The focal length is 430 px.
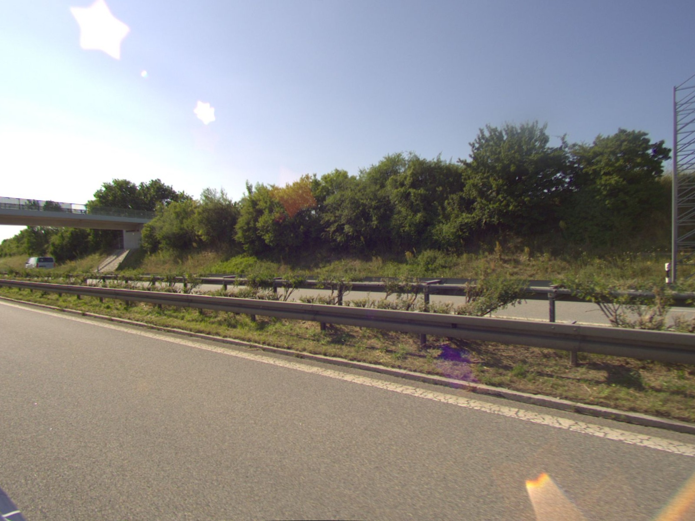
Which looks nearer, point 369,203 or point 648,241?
point 648,241

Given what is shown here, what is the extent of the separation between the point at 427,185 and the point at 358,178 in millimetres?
5664

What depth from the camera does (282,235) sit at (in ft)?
110

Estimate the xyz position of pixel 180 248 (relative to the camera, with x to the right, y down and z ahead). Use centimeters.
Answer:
(-1878, -129, 4749)

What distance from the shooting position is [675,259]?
61.4ft

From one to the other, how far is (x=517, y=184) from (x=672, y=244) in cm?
845

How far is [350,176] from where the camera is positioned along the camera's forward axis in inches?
1402

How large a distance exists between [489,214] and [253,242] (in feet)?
66.7

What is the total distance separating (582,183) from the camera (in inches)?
906

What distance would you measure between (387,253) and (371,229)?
1.87m

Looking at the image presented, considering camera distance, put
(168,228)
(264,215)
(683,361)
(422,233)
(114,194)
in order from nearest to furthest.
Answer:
(683,361) → (422,233) → (264,215) → (168,228) → (114,194)

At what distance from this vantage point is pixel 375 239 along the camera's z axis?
29.5 metres

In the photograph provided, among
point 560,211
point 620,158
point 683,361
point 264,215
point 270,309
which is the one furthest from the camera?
point 264,215

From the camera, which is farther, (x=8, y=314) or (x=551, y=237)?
(x=551, y=237)

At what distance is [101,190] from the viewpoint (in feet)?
221

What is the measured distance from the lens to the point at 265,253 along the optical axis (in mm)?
35993

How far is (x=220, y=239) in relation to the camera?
4436 cm

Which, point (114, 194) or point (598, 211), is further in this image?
point (114, 194)

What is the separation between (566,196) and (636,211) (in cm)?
322

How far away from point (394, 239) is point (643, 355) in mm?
24891

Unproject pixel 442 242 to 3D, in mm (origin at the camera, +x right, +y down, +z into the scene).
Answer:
(5496, -1017, 25710)

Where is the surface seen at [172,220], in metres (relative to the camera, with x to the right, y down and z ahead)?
(-20.19, -4.47, 48.62)

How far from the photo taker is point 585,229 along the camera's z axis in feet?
71.6
